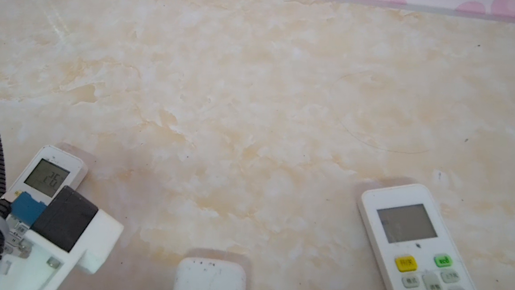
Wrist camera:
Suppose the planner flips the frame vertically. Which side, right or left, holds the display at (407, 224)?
right

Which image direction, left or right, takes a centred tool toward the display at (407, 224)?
right

